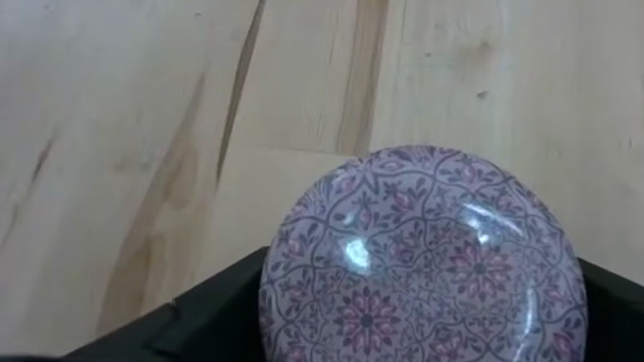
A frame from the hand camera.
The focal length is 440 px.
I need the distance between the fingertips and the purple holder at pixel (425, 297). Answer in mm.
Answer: 31 mm.
